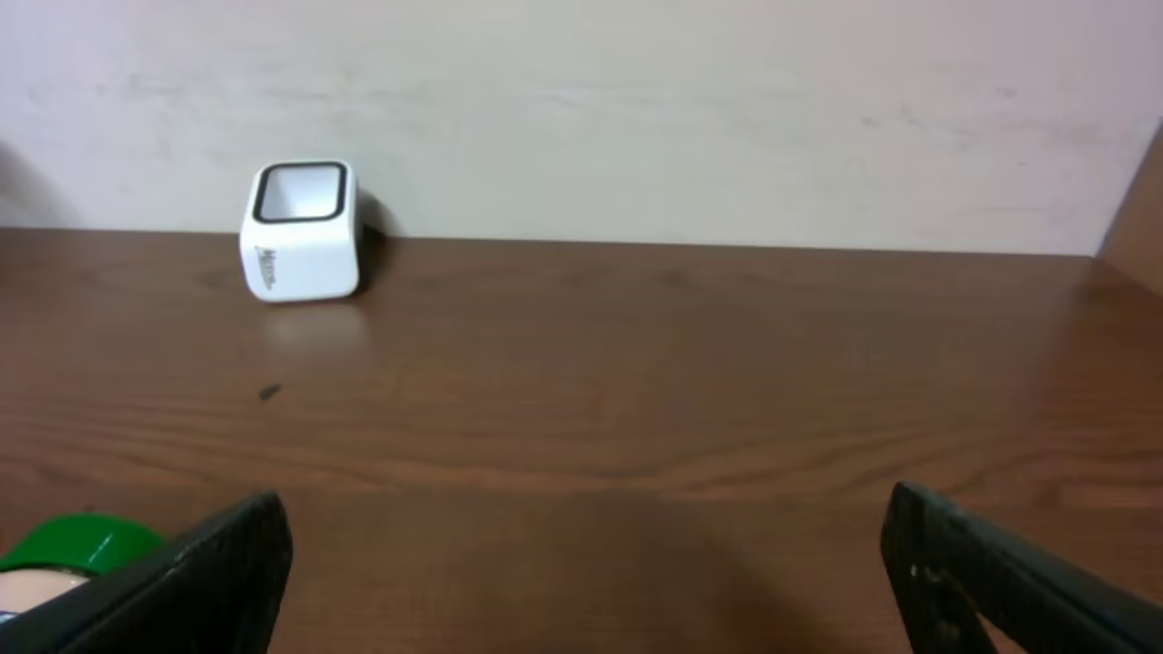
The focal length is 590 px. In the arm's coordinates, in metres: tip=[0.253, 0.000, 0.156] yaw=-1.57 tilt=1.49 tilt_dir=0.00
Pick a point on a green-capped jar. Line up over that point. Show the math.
Green-capped jar: at (64, 553)
Going straight down, the gripper lands: below the picture
Error right in the picture ≈ -0.181 m
Error up in the picture ≈ 0.073 m
Picture right, in the arm's axes = (cos(yaw), sin(yaw)) = (cos(-1.57), sin(-1.57)) = (0.001, -1.000)
Picture up, in the arm's axes = (-sin(yaw), cos(yaw)) = (1.000, 0.001)
Move = error right × picture right + error up × picture up = -0.181 × (0.001, -1.000) + 0.073 × (1.000, 0.001) = (0.073, 0.181) m
Target = tip + move = (0.253, 0.000) + (0.073, 0.181) = (0.326, 0.181) m
Length of the move = √(0.073² + 0.181²) = 0.195 m
Lined up before the move (within 0.02 m)? 0.195 ≥ 0.02, so no
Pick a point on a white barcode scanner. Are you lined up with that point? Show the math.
White barcode scanner: at (304, 233)
Going straight down, the gripper lands: below the picture
Error right in the picture ≈ -0.220 m
Error up in the picture ≈ 0.376 m
Picture right, in the arm's axes = (cos(yaw), sin(yaw)) = (cos(-1.57), sin(-1.57)) = (0.001, -1.000)
Picture up, in the arm's axes = (-sin(yaw), cos(yaw)) = (1.000, 0.001)
Move = error right × picture right + error up × picture up = -0.220 × (0.001, -1.000) + 0.376 × (1.000, 0.001) = (0.376, 0.220) m
Target = tip + move = (0.253, 0.000) + (0.376, 0.220) = (0.629, 0.220) m
Length of the move = √(0.376² + 0.220²) = 0.436 m
Lined up (within 0.02 m)? 0.436 ≥ 0.02, so no
